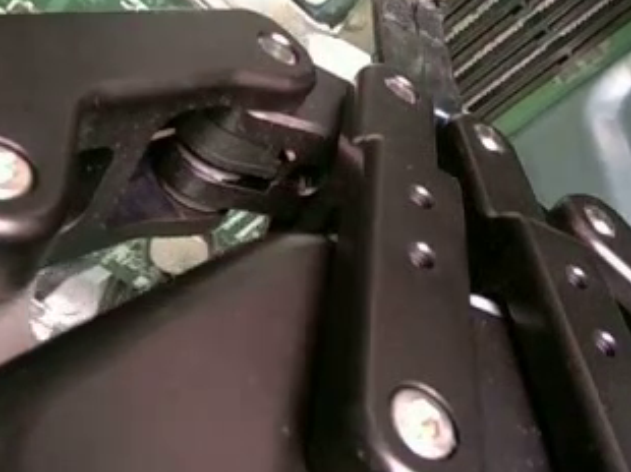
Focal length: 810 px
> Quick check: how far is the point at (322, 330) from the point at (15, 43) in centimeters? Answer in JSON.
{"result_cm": 4.6}
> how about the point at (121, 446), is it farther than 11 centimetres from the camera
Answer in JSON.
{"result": false}
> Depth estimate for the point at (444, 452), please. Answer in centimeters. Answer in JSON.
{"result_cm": 6.9}
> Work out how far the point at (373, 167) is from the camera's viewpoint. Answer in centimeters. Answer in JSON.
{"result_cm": 10.1}
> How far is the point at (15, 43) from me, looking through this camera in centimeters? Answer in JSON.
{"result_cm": 8.9}
